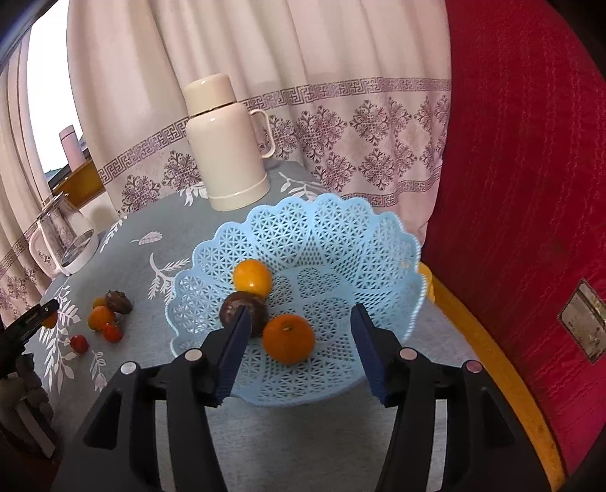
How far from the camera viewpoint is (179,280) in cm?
19.9

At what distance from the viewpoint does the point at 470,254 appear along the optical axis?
78.7 centimetres

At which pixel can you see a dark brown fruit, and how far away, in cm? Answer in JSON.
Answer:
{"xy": [255, 304], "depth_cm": 19.0}

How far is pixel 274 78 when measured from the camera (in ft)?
1.677

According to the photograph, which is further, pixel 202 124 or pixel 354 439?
pixel 202 124

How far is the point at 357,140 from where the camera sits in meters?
0.678

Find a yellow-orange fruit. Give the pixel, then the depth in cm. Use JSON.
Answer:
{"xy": [252, 277], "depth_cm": 21.1}

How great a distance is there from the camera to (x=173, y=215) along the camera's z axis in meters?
0.438

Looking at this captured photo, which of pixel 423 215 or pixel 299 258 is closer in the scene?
pixel 299 258

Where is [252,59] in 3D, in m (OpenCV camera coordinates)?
(-0.131, -0.507, 0.461)

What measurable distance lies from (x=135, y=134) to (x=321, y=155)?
1.744ft

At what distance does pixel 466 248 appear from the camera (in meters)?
0.806

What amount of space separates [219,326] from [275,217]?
5.34 inches

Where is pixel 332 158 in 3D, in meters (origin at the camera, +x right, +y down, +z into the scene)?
(0.104, -0.297, 0.718)

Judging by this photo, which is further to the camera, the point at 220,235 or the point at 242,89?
the point at 242,89

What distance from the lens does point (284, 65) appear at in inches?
18.04

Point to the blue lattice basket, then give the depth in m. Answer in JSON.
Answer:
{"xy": [341, 231], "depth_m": 0.244}

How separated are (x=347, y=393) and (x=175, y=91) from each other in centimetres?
67.6

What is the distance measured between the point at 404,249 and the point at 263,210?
6.34 inches

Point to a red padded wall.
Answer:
(530, 189)

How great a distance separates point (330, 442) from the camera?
0.110m

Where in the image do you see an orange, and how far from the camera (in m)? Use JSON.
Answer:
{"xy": [289, 339], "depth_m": 0.154}
